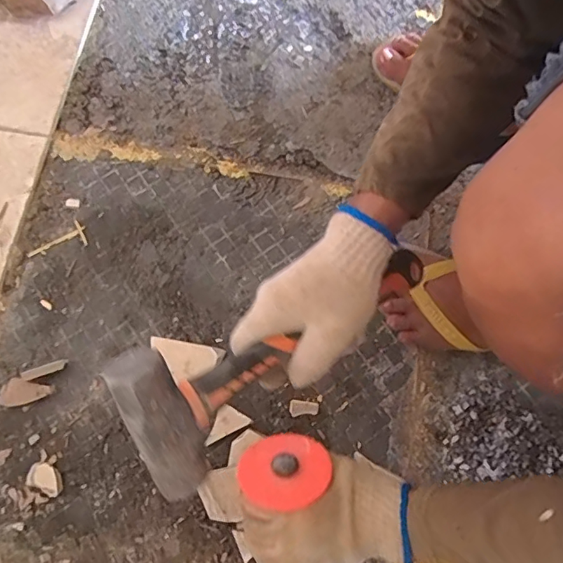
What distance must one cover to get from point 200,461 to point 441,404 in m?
0.332

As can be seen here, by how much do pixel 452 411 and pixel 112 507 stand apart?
392mm

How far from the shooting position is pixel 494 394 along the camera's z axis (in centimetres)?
57.0

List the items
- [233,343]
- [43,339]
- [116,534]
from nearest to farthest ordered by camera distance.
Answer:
[233,343], [116,534], [43,339]

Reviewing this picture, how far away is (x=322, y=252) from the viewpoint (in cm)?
37.1

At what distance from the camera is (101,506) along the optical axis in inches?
20.96

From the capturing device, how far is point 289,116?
0.669 metres

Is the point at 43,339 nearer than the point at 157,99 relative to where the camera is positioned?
Yes

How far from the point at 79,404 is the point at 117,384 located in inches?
11.87

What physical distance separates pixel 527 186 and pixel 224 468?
44.0cm

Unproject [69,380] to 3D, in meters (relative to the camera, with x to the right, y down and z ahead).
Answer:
(-0.244, 0.114, 0.565)

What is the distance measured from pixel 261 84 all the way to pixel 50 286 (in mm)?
390

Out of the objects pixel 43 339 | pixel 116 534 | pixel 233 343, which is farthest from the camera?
pixel 43 339

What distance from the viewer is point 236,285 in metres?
0.598

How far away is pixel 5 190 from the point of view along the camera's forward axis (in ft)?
2.048

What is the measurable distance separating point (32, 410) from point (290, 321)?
1.200 ft

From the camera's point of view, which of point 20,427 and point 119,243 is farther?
point 119,243

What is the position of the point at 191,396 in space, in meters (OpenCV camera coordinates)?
(-0.062, 0.079, 0.337)

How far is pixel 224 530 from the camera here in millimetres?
530

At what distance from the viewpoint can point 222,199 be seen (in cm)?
63.3

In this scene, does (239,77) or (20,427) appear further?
(239,77)

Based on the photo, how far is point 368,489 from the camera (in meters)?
0.405

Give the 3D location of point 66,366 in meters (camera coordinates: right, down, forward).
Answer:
(-0.248, 0.098, 0.566)
